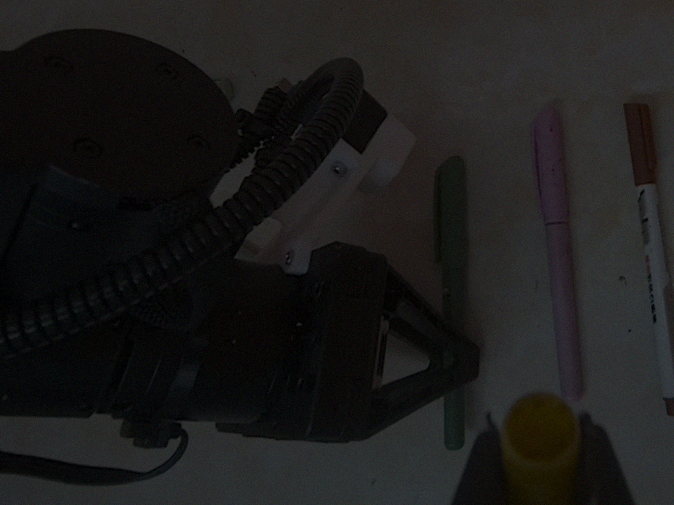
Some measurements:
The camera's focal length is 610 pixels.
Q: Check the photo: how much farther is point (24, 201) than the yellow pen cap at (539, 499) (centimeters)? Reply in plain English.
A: It's 8.8 cm deeper.
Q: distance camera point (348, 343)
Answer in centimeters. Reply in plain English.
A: Maybe 25.1 cm.
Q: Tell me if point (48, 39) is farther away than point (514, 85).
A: No.
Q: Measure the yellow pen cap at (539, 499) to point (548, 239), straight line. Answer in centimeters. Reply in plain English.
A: I'd say 23.0 cm.
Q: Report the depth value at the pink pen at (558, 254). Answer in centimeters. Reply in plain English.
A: Maybe 29.7 cm.
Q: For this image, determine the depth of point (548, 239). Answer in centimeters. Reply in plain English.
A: Point (548, 239) sits about 30.0 cm away.
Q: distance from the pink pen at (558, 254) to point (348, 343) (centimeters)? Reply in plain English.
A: I get 11.6 cm.
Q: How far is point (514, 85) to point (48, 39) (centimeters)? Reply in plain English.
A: It's about 21.9 cm.
